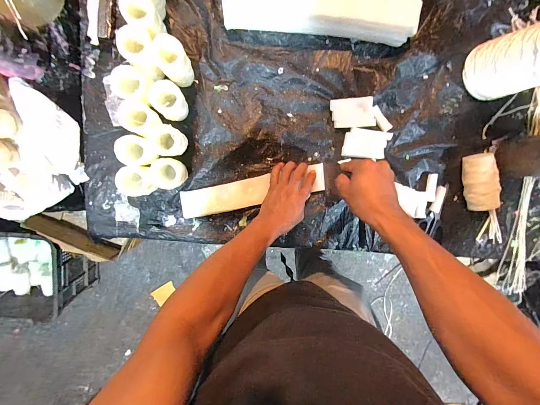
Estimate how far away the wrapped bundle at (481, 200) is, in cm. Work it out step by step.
Opposite edges: (478, 153), (488, 239)
Physical size ≈ 19.9 cm
Apparent size = √((488 - 478)² + (239 - 153)²) = 87 px
Focal length ≈ 260 px
Depth = focal length × physical size / apparent size = 260 × 19.9 / 87 = 59.5 cm
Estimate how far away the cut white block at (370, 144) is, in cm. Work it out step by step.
Opposite edges: (343, 141), (386, 146)
Physical size ≈ 9.7 cm
Apparent size = √((386 - 343)² + (146 - 141)²) = 43 px
Depth = focal length × physical size / apparent size = 260 × 9.7 / 43 = 58.7 cm
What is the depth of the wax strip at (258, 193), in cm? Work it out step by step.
Opposite edges: (181, 207), (324, 176)
Physical size ≈ 32.2 cm
Apparent size = √((324 - 181)² + (207 - 176)²) = 146 px
Depth = focal length × physical size / apparent size = 260 × 32.2 / 146 = 57.3 cm
